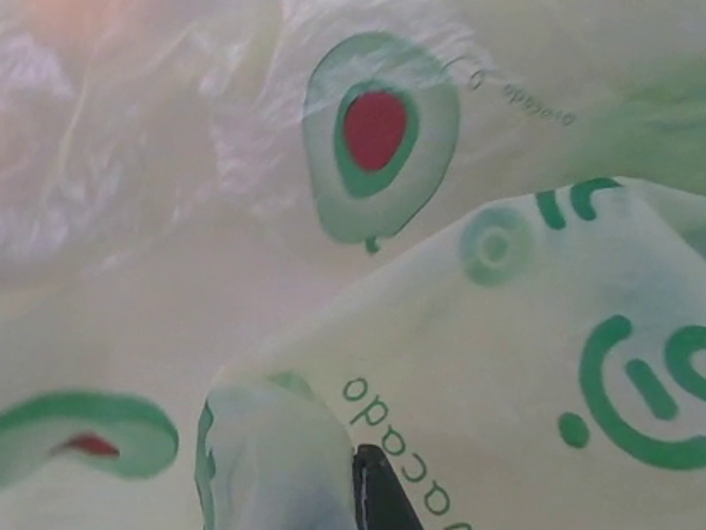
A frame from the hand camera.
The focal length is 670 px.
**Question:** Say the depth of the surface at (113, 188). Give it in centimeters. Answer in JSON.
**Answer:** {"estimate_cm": 21.7}

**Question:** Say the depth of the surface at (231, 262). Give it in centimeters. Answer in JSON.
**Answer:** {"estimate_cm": 22.4}

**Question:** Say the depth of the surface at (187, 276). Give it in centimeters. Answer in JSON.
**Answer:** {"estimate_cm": 22.4}

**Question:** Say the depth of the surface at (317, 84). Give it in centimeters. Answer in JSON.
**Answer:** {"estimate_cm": 21.4}

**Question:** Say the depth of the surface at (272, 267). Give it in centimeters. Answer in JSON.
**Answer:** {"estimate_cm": 22.2}

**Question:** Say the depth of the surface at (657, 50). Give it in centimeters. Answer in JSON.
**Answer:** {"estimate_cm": 19.2}

